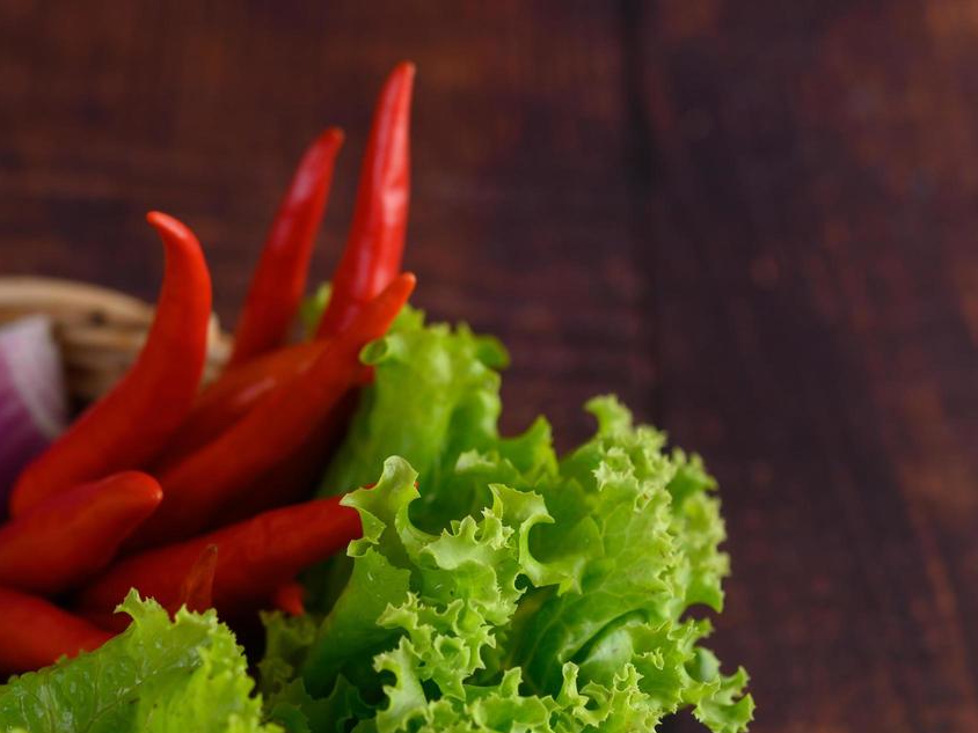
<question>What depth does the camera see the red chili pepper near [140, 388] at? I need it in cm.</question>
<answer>44.2 centimetres</answer>
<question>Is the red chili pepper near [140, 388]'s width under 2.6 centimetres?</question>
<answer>yes</answer>
